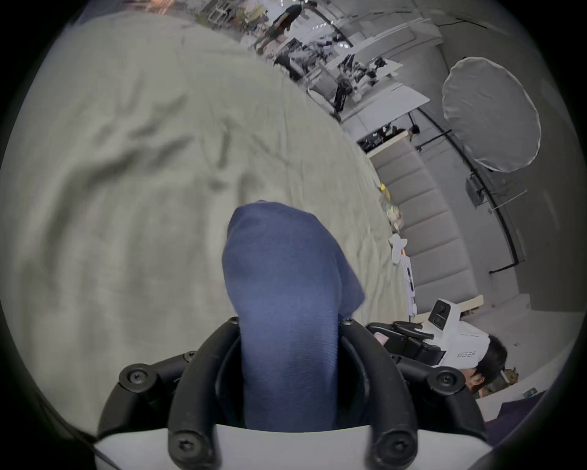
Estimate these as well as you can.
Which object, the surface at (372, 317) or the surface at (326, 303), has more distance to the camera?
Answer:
It would be the surface at (372, 317).
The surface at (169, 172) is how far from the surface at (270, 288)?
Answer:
Roughly 145 millimetres.
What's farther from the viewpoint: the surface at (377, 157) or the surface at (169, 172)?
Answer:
Looks like the surface at (377, 157).
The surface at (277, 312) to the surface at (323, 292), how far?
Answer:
Somewhere around 27 millimetres.
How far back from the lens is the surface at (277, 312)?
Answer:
It's roughly 81 millimetres from the lens.
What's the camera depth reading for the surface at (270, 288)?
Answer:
The camera is 87 millimetres from the surface at (270, 288).
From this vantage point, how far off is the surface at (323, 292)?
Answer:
Close to 90 millimetres.
